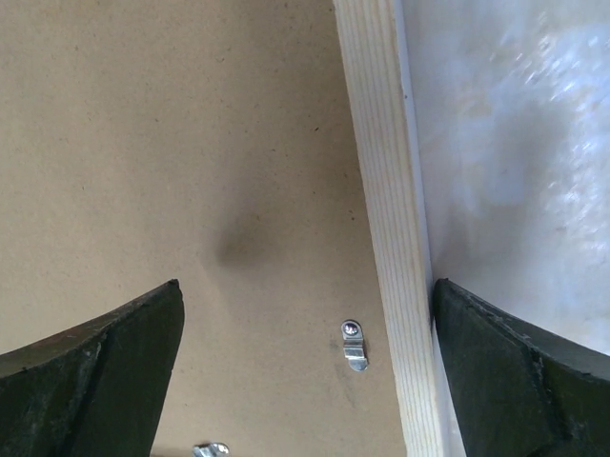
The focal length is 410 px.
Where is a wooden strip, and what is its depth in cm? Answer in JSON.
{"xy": [370, 18], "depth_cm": 11.4}
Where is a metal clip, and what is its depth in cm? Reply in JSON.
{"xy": [350, 327], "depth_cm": 16.2}
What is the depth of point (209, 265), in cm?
17.0
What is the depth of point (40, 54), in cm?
15.5
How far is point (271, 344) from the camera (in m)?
0.177
